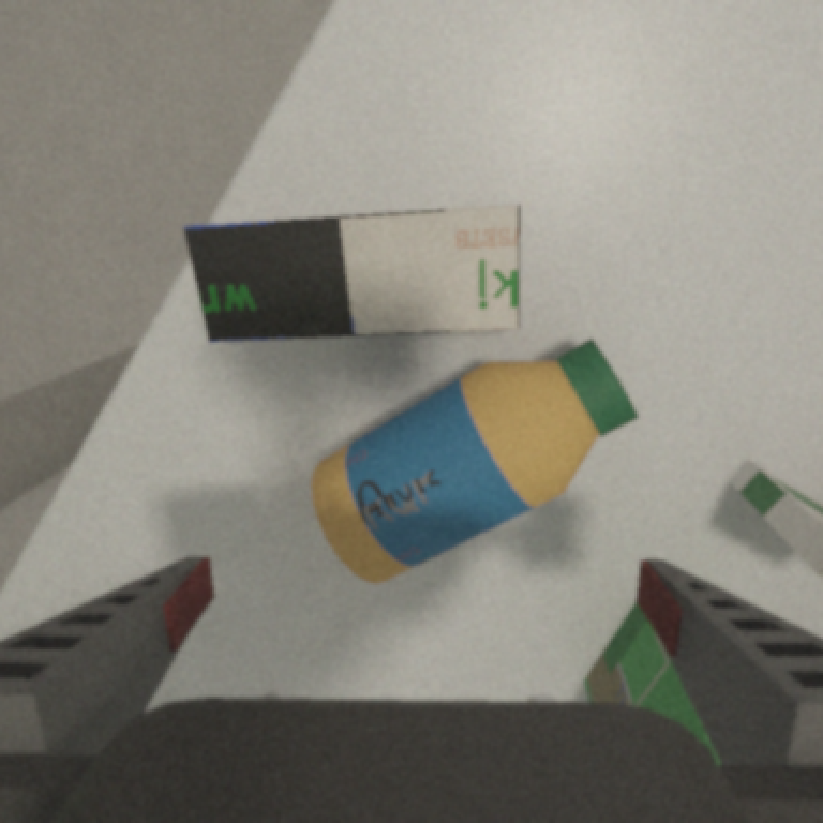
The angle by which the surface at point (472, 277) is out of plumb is 90°.
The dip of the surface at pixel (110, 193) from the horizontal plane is 0°.
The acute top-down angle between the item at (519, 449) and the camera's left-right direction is 34°.
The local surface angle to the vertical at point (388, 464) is 43°.
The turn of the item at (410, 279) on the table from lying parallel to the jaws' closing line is 3°.
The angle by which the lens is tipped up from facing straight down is 23°.
